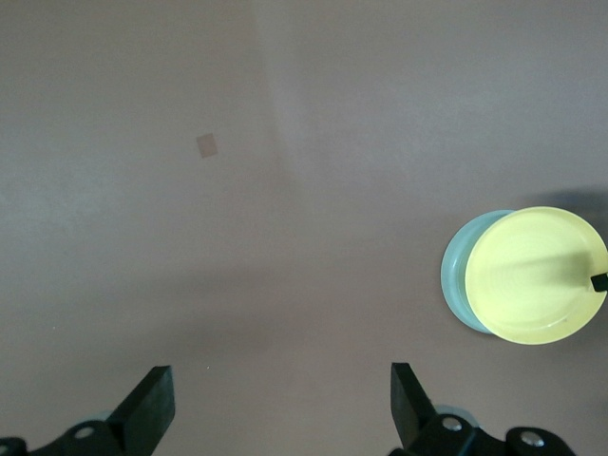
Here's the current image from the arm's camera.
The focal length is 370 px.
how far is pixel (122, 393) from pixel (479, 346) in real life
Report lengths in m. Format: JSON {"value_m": 0.529}
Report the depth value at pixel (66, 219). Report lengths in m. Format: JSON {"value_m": 0.513}
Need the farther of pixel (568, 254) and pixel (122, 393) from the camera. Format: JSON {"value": "pixel (122, 393)"}
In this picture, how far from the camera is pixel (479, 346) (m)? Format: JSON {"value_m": 0.536}
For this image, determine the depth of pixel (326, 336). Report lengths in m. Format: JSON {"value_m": 0.532}
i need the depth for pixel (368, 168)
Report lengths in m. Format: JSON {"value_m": 0.512}
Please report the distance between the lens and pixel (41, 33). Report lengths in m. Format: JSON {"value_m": 0.491}
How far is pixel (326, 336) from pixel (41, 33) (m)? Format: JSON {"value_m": 0.569}
